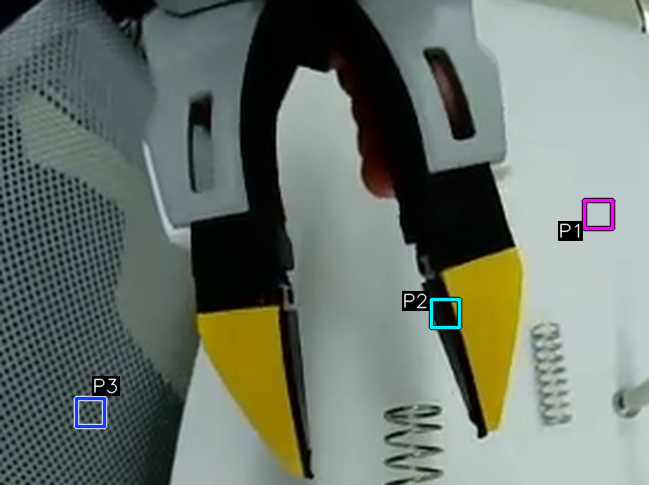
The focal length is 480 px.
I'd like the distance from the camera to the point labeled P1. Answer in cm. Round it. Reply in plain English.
The picture puts the point labeled P1 at a depth of 27 centimeters.
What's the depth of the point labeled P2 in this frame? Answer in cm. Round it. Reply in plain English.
The point labeled P2 appears at a camera distance of 11 centimeters.
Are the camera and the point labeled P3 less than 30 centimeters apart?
Yes
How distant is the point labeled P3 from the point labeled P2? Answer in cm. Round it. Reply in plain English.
Taking depth into account, the point labeled P2 and the point labeled P3 are 19 centimeters apart.
